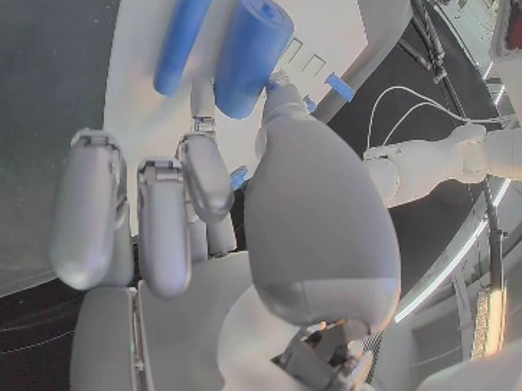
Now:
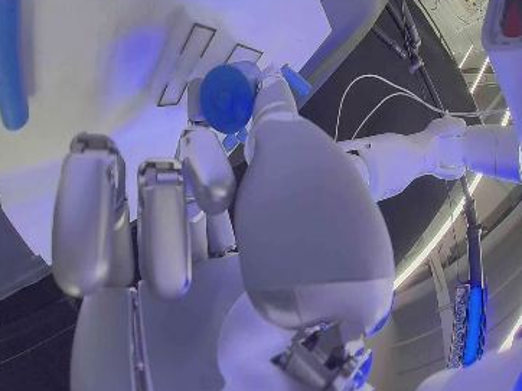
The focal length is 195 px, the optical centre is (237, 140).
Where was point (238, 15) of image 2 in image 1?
[313, 28]
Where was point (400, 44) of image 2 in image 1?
[424, 55]
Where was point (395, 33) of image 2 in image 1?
[420, 46]
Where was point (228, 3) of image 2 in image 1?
[310, 19]
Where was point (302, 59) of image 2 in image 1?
[343, 68]
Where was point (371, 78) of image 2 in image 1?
[399, 89]
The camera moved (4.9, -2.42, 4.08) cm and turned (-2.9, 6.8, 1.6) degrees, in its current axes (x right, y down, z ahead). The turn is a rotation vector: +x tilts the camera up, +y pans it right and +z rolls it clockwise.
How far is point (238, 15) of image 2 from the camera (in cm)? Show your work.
In image 1: (313, 28)
Lens distortion: too large to triangulate
Estimated depth ≈ 12.7 cm
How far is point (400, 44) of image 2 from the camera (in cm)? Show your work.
In image 1: (424, 55)
Lens distortion: too large to triangulate
Estimated depth ≈ 51.7 cm
